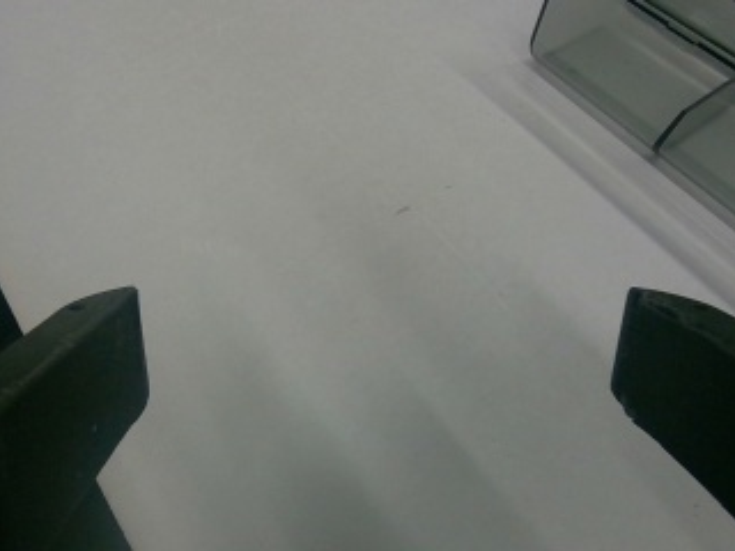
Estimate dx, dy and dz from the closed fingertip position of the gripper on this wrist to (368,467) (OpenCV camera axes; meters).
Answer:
(-0.001, 0.045, 0.022)

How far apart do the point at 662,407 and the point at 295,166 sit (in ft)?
0.45

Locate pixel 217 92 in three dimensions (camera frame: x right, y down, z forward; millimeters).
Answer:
(-60, -73, 196)

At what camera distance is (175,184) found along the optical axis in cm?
17.4

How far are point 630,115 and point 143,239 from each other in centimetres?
18.6

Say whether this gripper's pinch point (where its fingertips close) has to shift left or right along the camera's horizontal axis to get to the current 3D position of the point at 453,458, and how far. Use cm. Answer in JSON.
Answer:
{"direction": "right", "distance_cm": 2.2}

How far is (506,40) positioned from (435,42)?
3.1cm

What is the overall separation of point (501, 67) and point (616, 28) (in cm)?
5.7

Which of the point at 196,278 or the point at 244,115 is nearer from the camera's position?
the point at 196,278

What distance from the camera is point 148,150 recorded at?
0.594 ft

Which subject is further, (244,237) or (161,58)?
(161,58)

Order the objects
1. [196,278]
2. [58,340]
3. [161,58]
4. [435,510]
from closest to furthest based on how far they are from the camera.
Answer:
[58,340]
[435,510]
[196,278]
[161,58]

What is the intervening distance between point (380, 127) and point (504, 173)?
49mm

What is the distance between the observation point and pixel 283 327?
0.15m

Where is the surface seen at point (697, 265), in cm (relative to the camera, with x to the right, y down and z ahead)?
(10.8, -0.3, 17.0)

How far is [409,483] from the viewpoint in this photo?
13.4cm

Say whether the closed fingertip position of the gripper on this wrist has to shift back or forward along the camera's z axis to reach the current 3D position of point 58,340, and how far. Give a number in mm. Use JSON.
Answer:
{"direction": "back", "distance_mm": 45}

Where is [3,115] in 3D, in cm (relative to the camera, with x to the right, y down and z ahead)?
(-14.3, -6.3, 18.5)

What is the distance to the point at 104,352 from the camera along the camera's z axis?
0.07 m

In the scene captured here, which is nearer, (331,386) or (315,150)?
(331,386)

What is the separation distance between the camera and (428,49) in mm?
213

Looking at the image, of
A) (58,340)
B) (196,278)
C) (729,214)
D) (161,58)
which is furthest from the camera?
(161,58)

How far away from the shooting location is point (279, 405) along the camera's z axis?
5.54 inches

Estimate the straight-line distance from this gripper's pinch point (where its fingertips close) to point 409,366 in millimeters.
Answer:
43

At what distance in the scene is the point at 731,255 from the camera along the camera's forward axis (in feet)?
0.57

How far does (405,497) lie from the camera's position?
132 mm
